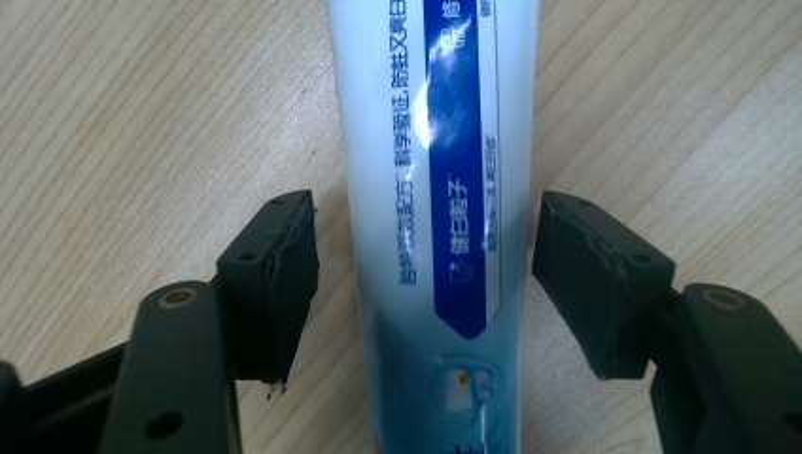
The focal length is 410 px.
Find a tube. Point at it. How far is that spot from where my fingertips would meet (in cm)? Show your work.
Where the fingertips would meet: at (437, 234), depth ≈ 11.2 cm
Tube: at (435, 57), depth ≈ 7.9 cm
Ahead = object depth - fingertip depth = 7.9 - 11.2 = -3.3 cm
Right of the fingertips ≈ -0.3 cm
Down from the fingertips ≈ -3.4 cm
Distance = √(ahead² + right² + down²) = √((-3.3)² + (-0.3)² + (-3.4)²) = 4.7 cm
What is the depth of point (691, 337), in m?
0.06
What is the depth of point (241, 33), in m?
0.11
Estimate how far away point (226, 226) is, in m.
0.12
